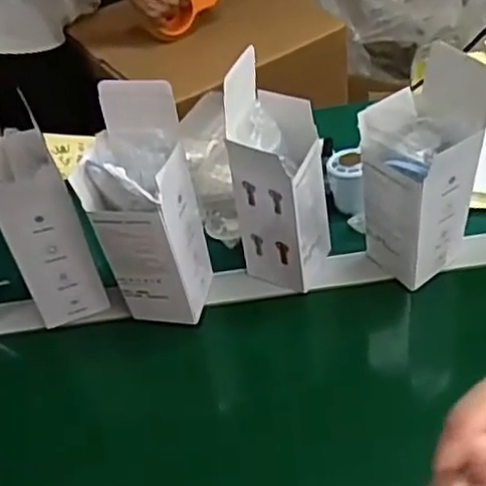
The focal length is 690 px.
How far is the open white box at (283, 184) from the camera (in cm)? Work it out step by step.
Opposite edges: (252, 45), (291, 290)
Actual size ≈ 24.7 cm
Size in pixels = √((291 − 252)² + (290 − 45)²) = 248 px
Depth = focal length × actual size ÷ size in pixels = 690 × 24.7 ÷ 248 = 68.7 cm
